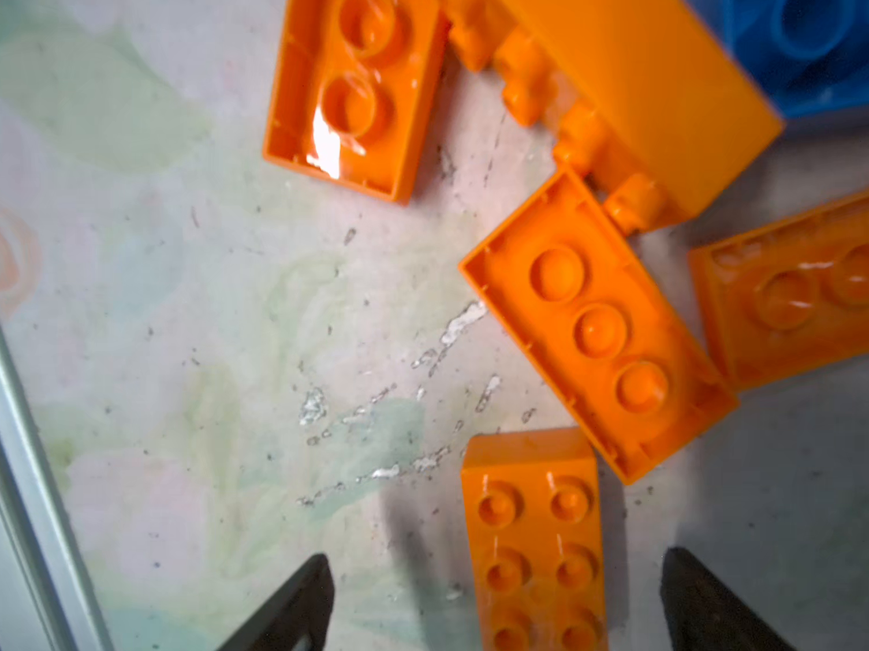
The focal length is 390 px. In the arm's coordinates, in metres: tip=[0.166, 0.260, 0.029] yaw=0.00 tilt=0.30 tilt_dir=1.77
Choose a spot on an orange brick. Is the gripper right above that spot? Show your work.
Orange brick: at (530, 478)
Where the gripper would land: (488, 571)
Error right in the image ≈ 0.010 m
Error up in the image ≈ 0.023 m
Image right, in the arm's axes = (cos(yaw), sin(yaw)) = (cos(0.00), sin(0.00)) = (1.000, 0.000)
Image up, in the arm's axes = (-sin(yaw), cos(yaw)) = (0.000, 1.000)
Move = error right · image right + error up · image up = 0.010 · (1.000, 0.000) + 0.023 · (0.000, 1.000) = (0.010, 0.023) m
New position = tip + move = (0.166, 0.260) + (0.010, 0.023) = (0.176, 0.283) m
Length of the move = √(0.010² + 0.023²) = 0.025 m
Lined up (within 0.02 m)? 0.025 ≥ 0.02, so no
